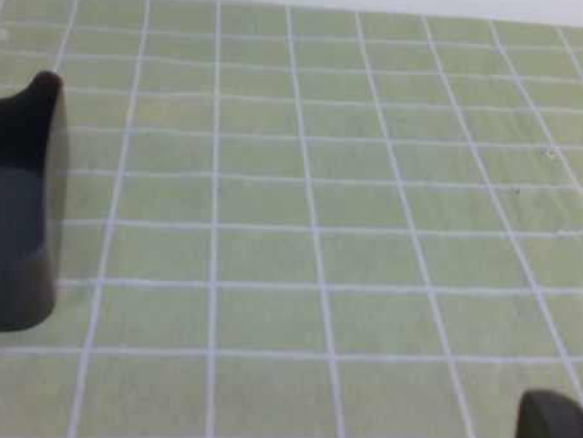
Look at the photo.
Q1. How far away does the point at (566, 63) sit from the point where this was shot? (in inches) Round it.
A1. About 22in.

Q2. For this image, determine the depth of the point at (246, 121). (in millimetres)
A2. It's roughly 472mm from the lens.

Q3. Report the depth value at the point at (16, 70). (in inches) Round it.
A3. Around 19in.

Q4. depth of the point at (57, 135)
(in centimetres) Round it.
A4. The depth is 39cm.

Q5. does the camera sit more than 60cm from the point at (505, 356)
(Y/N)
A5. N

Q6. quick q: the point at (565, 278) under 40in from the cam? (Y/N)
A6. Y

